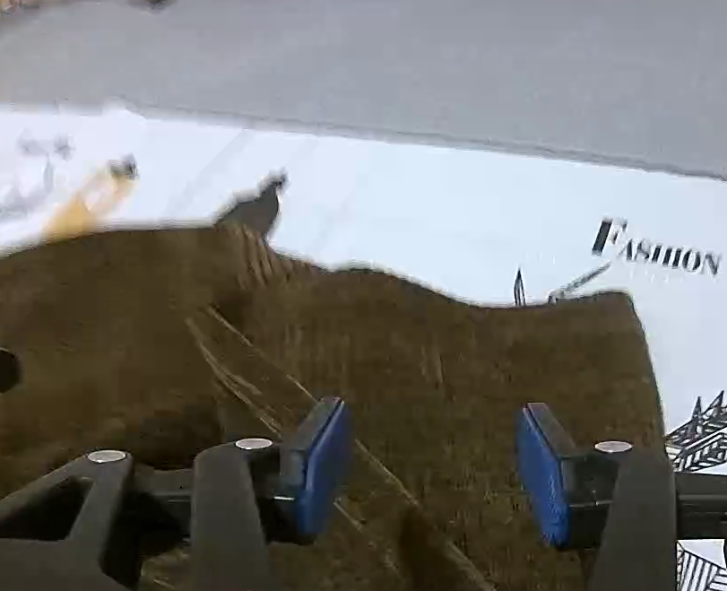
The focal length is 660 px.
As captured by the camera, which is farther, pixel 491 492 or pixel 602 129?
pixel 602 129

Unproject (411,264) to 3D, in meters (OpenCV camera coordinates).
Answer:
(0.028, -0.018, 0.385)

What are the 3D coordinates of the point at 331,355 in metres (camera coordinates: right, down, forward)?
(-0.016, 0.030, 0.333)

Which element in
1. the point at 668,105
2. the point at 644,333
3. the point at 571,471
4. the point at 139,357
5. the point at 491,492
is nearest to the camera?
the point at 571,471

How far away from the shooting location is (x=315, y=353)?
0.337 meters

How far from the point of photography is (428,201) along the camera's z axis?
1.366 ft

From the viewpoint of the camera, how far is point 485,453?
0.278 meters

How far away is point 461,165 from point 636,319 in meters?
0.171

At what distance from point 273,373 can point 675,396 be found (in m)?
0.191

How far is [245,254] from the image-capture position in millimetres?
402

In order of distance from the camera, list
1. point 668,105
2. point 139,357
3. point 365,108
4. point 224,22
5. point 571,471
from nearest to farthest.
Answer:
point 571,471
point 139,357
point 668,105
point 365,108
point 224,22

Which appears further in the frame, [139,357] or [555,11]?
[555,11]

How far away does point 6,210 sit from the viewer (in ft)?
1.834

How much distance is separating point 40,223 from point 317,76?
0.270 meters

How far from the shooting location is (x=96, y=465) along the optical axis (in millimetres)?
90

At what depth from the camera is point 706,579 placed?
20.6 cm

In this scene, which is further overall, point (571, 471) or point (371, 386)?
point (371, 386)

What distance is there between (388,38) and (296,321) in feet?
1.101

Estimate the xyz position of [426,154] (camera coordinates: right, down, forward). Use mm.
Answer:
(42, -95, 450)

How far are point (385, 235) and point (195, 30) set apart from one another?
1.483 ft

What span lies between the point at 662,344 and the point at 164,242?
30.2cm

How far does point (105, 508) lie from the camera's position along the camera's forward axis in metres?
0.079

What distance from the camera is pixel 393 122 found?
1.590 feet
